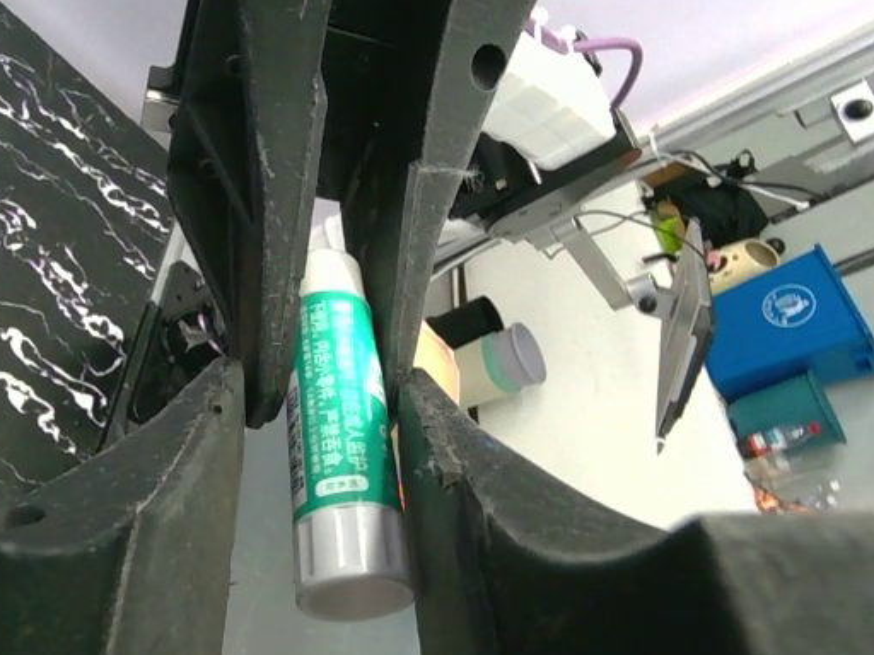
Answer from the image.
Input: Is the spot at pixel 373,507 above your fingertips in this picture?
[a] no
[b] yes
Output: a
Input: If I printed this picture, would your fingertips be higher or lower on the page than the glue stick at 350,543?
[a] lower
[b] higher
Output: b
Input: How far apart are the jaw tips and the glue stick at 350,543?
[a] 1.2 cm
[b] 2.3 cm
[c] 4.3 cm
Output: c
